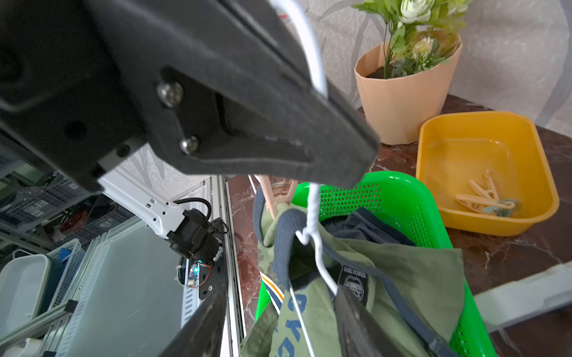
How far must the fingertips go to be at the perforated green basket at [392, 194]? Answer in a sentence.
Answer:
Measured at the fingertips, my distance to the perforated green basket is 34.7 centimeters.
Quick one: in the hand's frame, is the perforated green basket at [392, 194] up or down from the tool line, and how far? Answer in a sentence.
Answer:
In the end effector's frame, the vertical correction needed to align with the perforated green basket at [392, 194] is 10.0 centimeters down.
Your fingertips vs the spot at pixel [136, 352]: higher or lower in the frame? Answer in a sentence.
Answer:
In the frame, the fingertips appear higher than the spot at pixel [136, 352].
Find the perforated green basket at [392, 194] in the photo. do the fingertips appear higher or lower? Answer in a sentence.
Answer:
The fingertips are lower in the photo.
